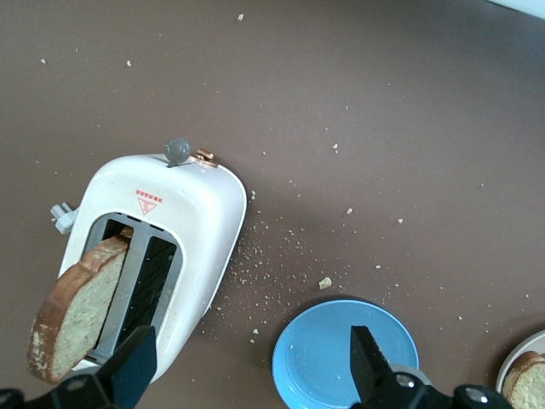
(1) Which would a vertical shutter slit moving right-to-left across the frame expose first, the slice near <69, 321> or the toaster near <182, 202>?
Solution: the toaster
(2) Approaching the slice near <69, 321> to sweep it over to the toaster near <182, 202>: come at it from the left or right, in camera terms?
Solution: left
